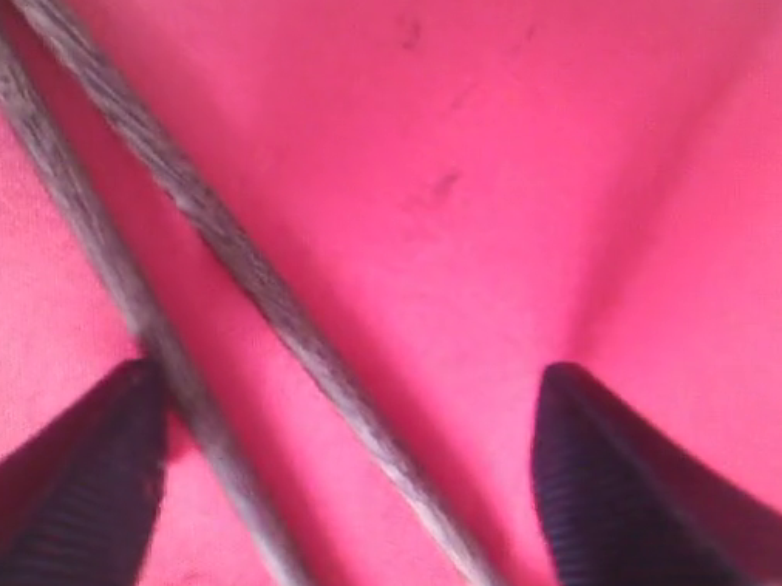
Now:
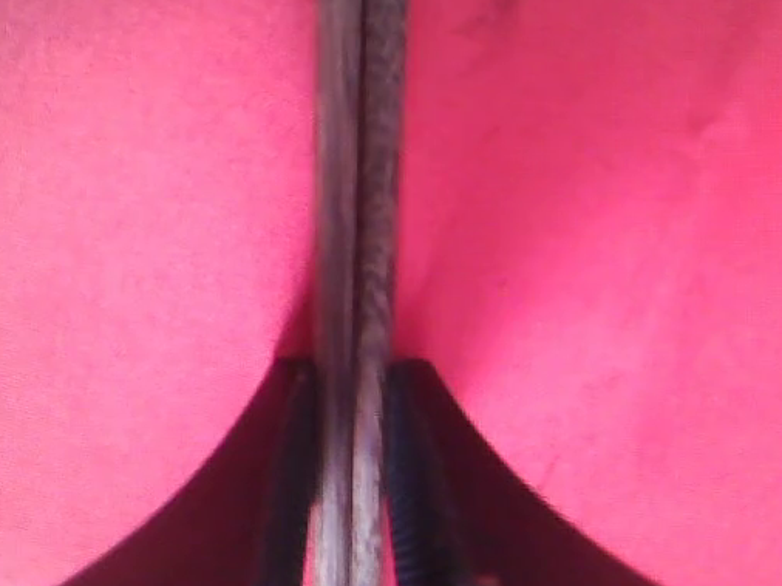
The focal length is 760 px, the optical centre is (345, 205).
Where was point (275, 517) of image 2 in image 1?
on the gripper
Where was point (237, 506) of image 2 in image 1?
on the gripper
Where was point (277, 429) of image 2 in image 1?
on the gripper
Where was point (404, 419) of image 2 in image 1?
on the gripper
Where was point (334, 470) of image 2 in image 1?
on the gripper
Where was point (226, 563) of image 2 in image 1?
on the gripper
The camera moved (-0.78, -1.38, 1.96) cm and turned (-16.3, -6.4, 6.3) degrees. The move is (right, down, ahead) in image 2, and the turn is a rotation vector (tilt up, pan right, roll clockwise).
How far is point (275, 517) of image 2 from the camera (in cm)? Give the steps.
In image 1: it moves with the camera, so can't triangulate
Depth ≈ 7.5 cm
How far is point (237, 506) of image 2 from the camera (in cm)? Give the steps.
In image 1: it moves with the camera, so can't triangulate
Depth ≈ 7.6 cm
